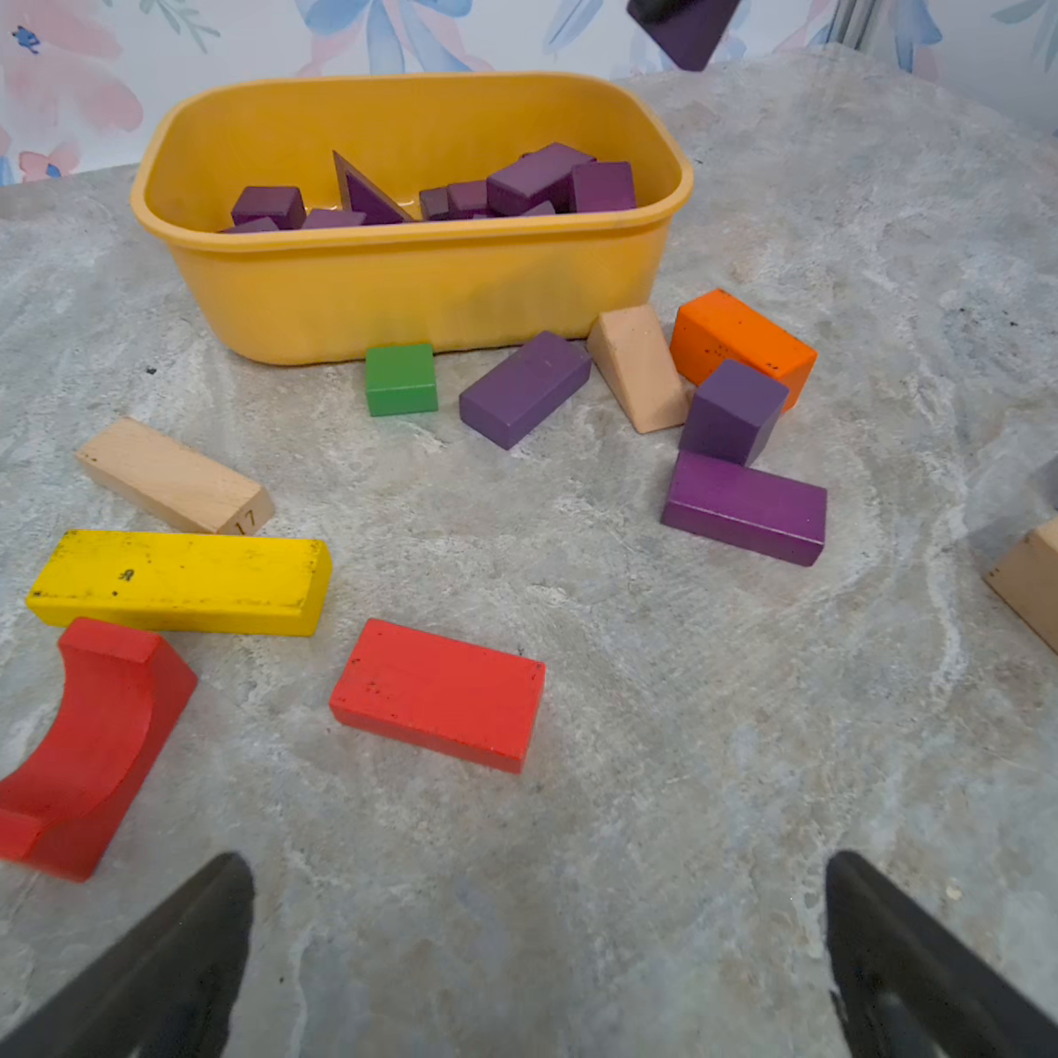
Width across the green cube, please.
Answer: 30 millimetres
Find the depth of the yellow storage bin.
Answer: 258 millimetres
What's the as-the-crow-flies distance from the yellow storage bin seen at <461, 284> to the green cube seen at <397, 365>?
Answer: 44 millimetres
